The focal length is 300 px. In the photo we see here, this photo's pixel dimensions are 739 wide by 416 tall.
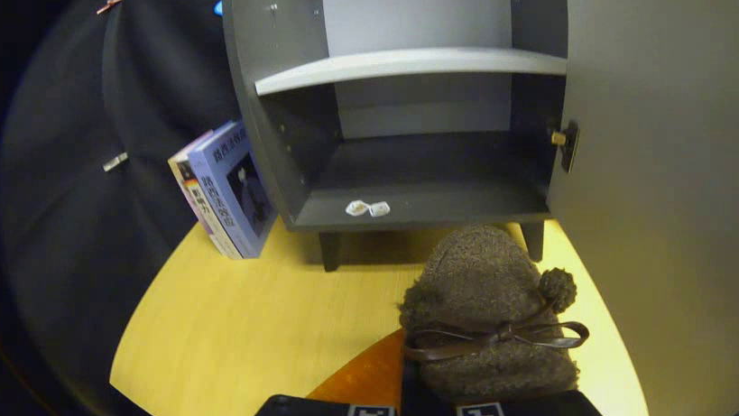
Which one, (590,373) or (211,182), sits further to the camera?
(211,182)

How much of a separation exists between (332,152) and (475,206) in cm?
29.9

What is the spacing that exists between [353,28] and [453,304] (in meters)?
0.550

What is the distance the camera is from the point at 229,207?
45.2cm

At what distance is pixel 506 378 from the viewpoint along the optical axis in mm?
75

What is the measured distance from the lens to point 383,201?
1.229ft

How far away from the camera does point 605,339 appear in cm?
23.9

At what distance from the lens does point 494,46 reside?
43.0cm

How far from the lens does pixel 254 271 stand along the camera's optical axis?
48.0 cm

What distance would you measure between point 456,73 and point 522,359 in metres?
0.537

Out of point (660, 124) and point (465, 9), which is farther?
point (465, 9)

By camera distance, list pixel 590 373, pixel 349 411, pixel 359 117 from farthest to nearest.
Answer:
pixel 359 117 > pixel 590 373 > pixel 349 411

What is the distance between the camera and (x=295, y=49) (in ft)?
1.195

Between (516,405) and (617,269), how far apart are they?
7.90 inches

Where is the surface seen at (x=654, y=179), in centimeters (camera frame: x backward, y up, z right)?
(-12.7, 2.2, 18.6)

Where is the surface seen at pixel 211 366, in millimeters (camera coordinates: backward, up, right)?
(-324, -257, -246)

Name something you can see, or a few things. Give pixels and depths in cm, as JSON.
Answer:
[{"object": "grey shoe cabinet", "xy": [402, 63], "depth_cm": 25.2}, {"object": "yellow wooden floor", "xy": [242, 330], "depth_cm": 37.6}, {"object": "fuzzy brown shoe", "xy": [486, 301], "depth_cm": 11.2}]

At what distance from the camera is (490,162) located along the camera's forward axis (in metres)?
0.417
